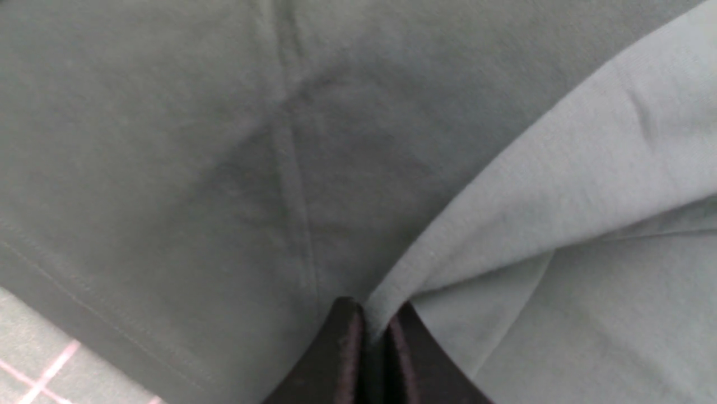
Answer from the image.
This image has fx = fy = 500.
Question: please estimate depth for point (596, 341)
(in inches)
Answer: 8.4 in

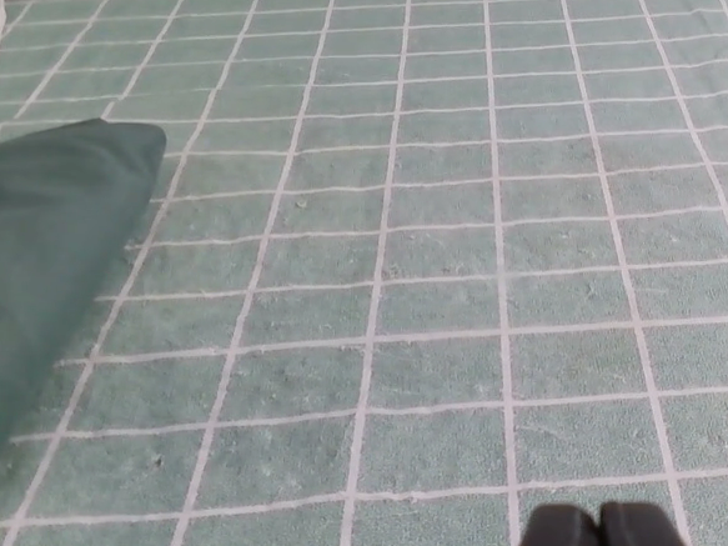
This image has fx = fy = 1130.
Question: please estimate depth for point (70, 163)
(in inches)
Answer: 18.4 in

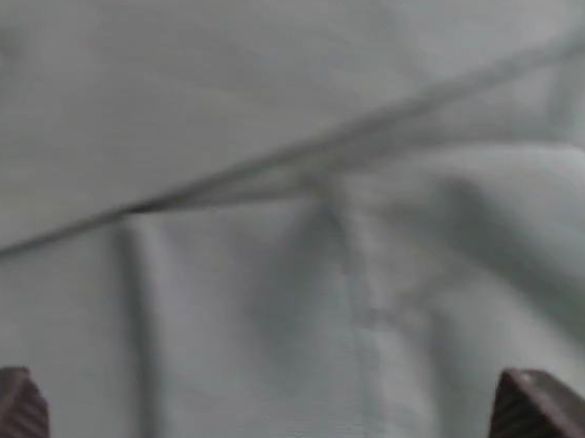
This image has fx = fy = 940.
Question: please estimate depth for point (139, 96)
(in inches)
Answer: 9.6 in

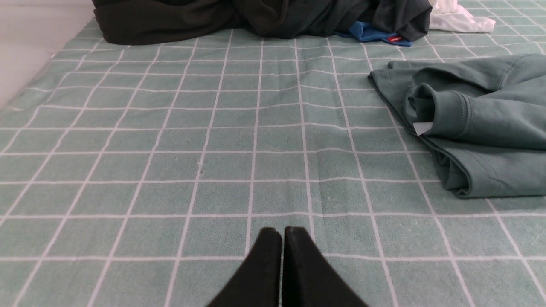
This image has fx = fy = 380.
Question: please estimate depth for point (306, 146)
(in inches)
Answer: 14.5 in

